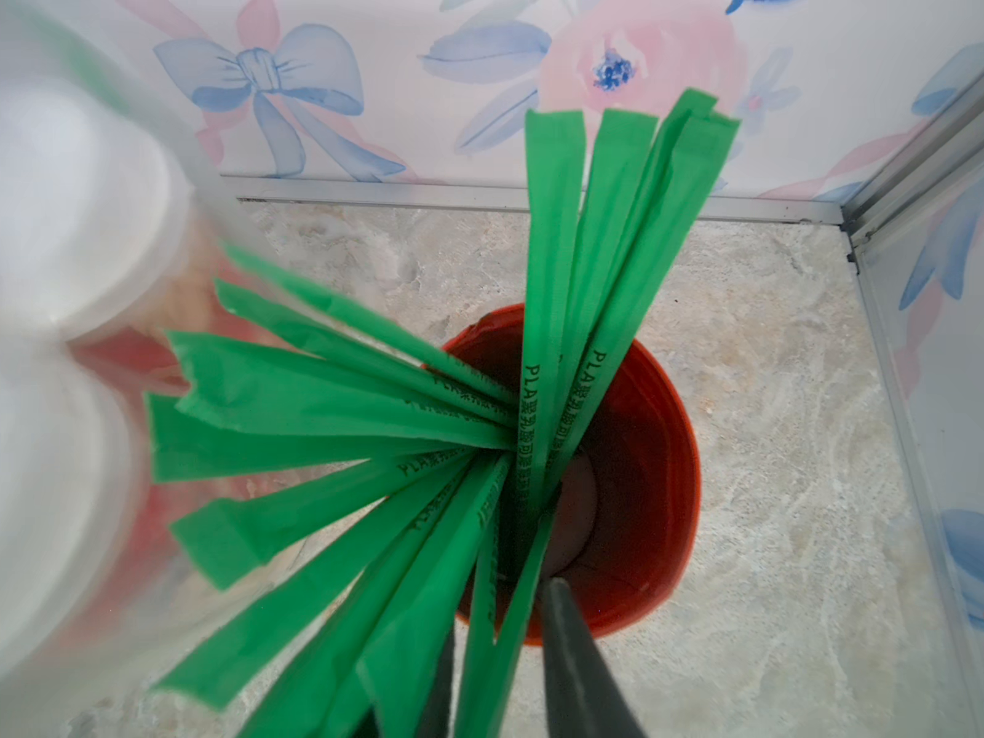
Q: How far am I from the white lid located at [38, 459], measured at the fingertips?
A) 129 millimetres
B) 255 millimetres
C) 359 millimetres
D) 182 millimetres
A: A
